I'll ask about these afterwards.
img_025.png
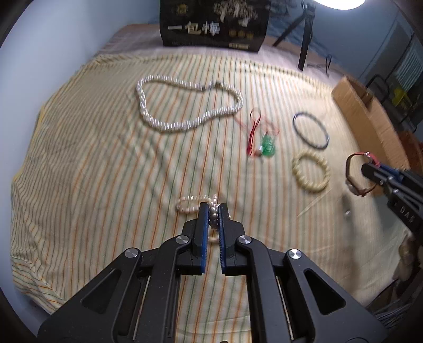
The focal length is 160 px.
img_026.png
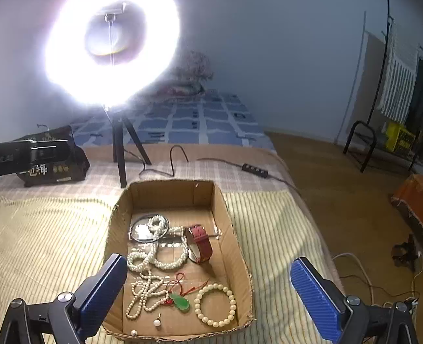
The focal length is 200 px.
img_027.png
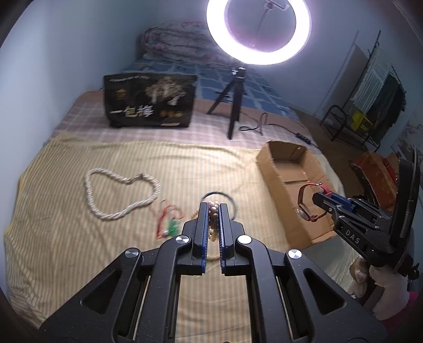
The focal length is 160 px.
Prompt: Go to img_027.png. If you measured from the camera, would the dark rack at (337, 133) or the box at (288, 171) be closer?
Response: box

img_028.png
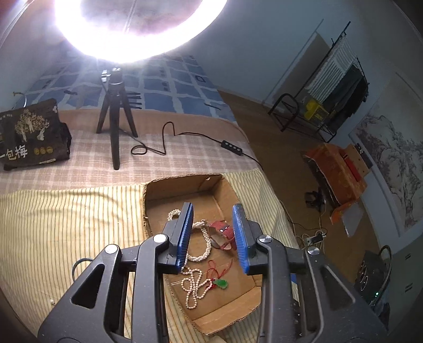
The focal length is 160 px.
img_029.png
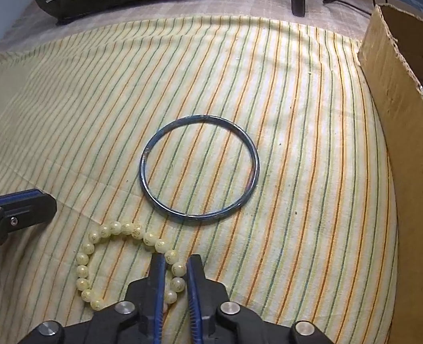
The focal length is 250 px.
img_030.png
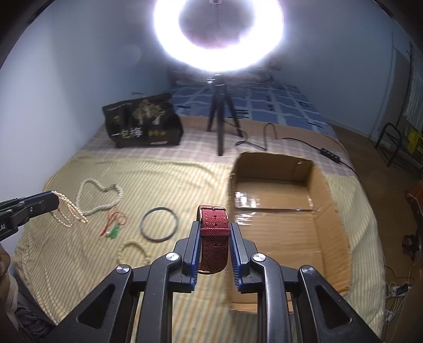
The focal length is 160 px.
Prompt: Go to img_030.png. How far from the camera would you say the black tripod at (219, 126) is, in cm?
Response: 39.0

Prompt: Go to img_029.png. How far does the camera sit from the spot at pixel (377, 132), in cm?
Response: 14.7

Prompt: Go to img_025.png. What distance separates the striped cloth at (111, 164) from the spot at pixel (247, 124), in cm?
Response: 17.4

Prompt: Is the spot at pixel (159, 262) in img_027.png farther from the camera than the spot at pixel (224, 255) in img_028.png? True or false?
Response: False

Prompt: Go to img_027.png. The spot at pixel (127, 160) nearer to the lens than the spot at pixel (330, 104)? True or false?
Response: True

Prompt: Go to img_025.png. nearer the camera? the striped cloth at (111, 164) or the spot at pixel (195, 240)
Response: spot at pixel (195, 240)

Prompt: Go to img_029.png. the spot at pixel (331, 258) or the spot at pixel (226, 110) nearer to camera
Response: spot at pixel (331, 258)

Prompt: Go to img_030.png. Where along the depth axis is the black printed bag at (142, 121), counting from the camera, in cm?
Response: 40.0

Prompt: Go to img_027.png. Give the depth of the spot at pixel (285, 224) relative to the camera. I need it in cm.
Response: 29.2

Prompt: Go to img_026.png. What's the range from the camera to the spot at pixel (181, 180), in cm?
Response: 36.4

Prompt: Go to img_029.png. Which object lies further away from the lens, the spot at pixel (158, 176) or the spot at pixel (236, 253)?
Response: spot at pixel (158, 176)

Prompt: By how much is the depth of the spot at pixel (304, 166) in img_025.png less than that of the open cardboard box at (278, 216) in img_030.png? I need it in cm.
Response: 8.2

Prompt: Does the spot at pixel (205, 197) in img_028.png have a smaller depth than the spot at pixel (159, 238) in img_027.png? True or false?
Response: False

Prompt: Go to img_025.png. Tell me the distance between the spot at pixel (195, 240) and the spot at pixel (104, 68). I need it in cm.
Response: 35.1

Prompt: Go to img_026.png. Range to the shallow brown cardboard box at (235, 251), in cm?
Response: 25.8

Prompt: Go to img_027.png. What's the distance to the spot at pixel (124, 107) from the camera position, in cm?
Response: 34.8

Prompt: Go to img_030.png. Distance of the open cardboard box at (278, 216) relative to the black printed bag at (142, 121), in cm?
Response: 40.8

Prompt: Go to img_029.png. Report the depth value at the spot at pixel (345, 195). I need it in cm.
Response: 13.0

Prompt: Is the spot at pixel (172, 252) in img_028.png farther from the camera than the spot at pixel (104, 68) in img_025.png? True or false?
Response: False

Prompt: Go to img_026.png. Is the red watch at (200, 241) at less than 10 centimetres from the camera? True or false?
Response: False

